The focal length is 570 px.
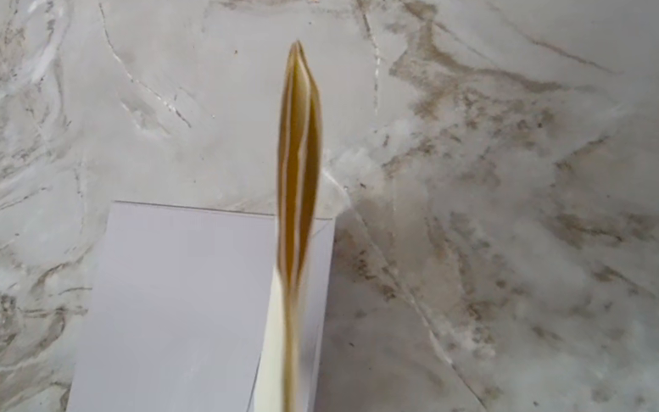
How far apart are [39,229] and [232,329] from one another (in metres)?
0.12

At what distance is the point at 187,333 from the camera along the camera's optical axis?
0.760 feet

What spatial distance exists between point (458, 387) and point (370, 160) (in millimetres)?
78

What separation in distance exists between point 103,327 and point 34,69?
0.15 m

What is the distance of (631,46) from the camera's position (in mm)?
192

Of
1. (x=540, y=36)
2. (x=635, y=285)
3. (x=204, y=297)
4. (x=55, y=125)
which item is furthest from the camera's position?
(x=55, y=125)

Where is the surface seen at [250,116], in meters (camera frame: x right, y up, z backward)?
(-0.035, 0.037, -0.242)

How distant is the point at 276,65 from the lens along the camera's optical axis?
0.792 feet

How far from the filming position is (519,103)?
7.93 inches

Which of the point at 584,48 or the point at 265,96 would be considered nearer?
the point at 584,48

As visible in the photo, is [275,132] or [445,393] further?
[275,132]

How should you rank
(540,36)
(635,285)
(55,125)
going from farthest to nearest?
1. (55,125)
2. (540,36)
3. (635,285)

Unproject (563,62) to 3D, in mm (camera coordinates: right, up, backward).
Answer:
(79, 47, -198)

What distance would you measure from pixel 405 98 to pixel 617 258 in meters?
0.09

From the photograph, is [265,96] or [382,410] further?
[265,96]

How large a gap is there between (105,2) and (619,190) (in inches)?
10.06

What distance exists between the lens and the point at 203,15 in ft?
0.87

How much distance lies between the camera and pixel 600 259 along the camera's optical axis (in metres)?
0.18

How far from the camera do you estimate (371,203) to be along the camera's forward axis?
214 millimetres

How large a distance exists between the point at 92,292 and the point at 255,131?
100mm

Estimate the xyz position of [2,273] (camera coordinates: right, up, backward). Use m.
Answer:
(-0.164, -0.031, -0.278)

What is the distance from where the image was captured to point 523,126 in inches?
7.85

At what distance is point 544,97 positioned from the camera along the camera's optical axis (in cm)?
19.9
